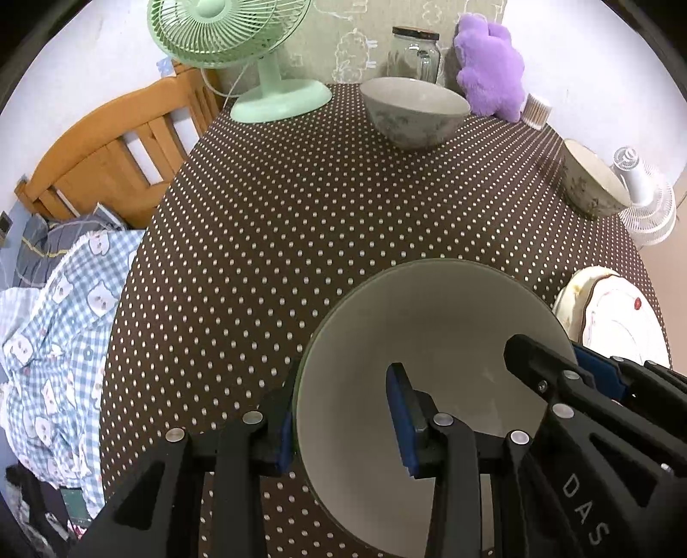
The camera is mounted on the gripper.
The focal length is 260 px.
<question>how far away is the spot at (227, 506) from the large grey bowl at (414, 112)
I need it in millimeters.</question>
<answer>Roughly 277 mm.</answer>
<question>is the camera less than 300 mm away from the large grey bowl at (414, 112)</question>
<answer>Yes</answer>
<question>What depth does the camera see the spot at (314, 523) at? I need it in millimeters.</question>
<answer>119 mm.</answer>
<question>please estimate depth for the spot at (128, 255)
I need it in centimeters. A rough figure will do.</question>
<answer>About 52 cm.</answer>
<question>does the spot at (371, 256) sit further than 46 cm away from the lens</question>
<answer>No</answer>
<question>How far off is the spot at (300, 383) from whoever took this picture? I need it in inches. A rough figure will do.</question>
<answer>Roughly 3 in.</answer>
